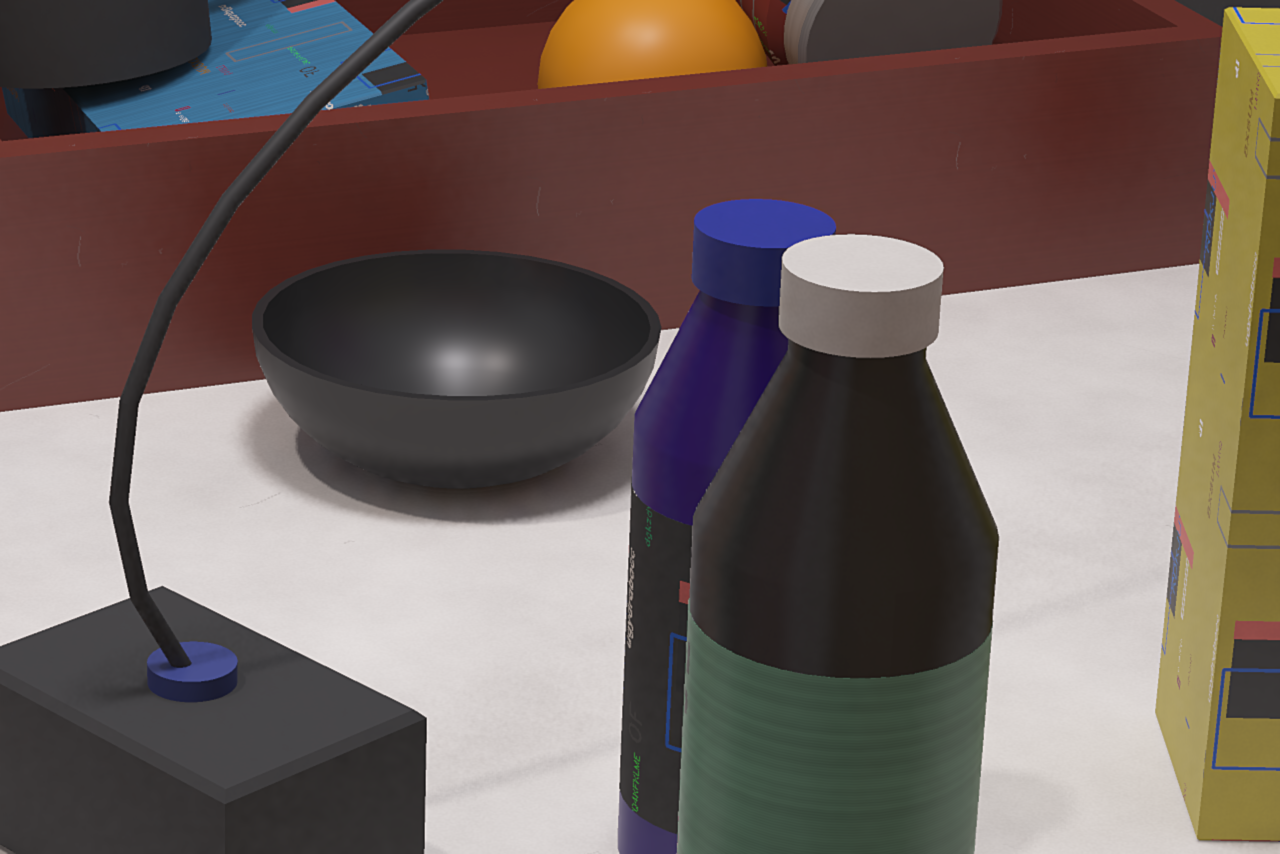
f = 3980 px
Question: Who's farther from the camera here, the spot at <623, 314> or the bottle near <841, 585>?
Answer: I think the spot at <623, 314>.

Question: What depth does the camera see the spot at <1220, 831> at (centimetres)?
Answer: Around 90.9 centimetres.

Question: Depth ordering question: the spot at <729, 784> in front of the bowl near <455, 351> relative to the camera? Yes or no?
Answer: yes

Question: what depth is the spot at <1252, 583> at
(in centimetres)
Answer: 88.5 centimetres or so.

